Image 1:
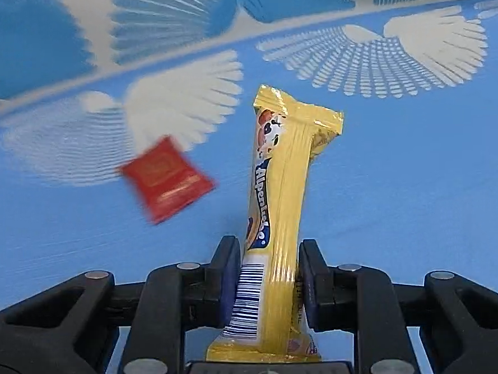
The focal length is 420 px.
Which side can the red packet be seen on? Left.
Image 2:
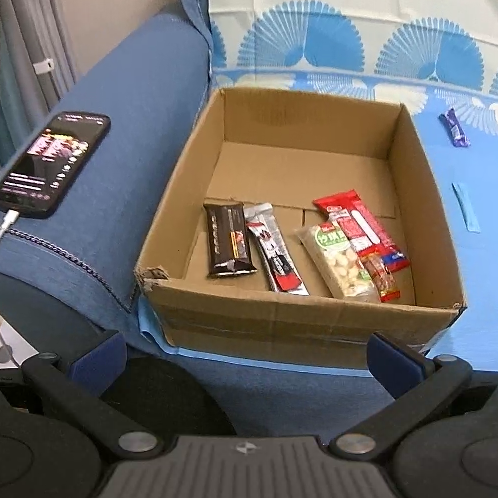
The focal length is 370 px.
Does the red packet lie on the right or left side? Right.
